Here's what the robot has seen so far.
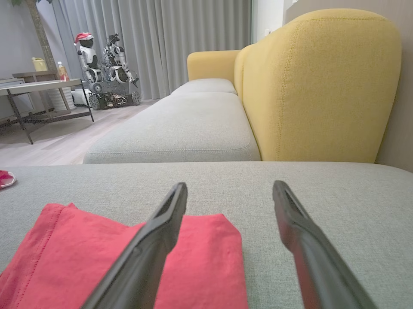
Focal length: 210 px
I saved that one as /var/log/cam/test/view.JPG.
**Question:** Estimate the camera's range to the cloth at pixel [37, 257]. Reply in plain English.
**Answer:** Roughly 7.4 inches from the viewpoint.

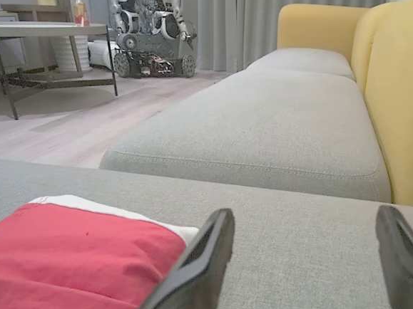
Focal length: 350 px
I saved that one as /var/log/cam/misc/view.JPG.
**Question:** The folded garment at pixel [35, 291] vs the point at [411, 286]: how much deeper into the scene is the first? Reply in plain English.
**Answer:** 5.7 inches farther.

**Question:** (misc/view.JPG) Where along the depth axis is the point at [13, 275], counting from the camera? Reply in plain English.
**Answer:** I'd estimate 8.9 inches.

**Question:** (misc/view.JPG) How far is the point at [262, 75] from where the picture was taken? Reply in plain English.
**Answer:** About 51.1 inches.

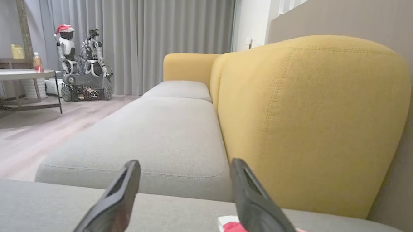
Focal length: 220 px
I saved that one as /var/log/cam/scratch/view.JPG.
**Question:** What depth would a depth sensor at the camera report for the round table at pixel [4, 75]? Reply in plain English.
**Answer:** Around 65.5 inches.

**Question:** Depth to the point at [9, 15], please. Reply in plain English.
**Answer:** The depth is 108.7 inches.

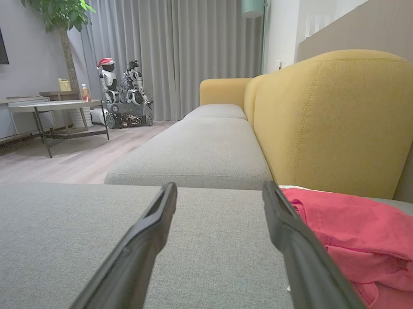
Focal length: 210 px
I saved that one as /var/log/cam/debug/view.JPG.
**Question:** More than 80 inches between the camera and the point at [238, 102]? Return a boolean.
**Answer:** true

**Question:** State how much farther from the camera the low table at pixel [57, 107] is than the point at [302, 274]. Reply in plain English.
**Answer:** By about 74.5 inches.

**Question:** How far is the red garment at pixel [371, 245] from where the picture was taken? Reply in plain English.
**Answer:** Its depth is about 7.5 inches.

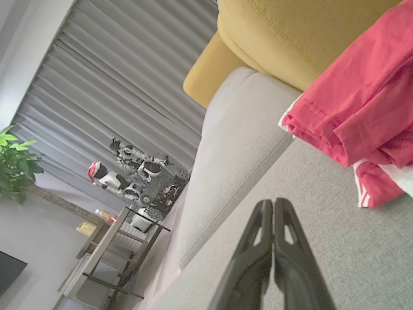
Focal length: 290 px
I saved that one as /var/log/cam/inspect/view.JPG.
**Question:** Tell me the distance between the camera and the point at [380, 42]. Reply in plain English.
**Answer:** Close to 7.7 inches.

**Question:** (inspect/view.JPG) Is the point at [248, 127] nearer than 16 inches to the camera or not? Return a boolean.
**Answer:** false

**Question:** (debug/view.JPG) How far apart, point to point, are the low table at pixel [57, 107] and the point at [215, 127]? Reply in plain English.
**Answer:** I'd say 63.0 inches.

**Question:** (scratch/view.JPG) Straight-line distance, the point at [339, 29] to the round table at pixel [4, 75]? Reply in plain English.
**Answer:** Estimated: 87.3 inches.

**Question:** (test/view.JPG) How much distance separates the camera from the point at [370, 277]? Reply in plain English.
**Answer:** Roughly 7.0 inches from the viewpoint.

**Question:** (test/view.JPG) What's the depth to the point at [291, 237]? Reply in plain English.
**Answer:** Close to 2.9 inches.

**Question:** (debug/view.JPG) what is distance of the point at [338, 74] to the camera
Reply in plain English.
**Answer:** 19.1 inches, roughly.

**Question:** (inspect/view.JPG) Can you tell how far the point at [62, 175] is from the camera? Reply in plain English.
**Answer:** 169.4 inches from the camera.

